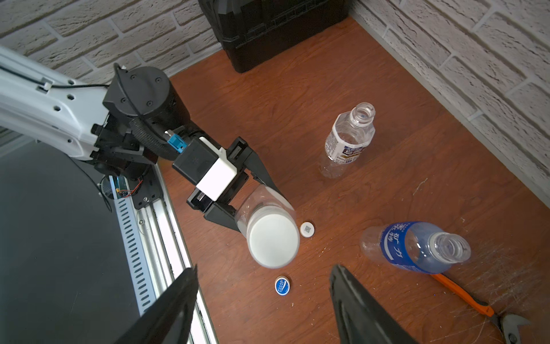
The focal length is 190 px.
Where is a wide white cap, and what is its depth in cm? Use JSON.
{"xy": [272, 228], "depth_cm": 15.2}
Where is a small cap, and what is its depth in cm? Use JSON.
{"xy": [281, 282], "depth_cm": 39.3}
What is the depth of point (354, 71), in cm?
54.1
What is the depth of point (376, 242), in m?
0.34
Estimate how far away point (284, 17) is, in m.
0.49
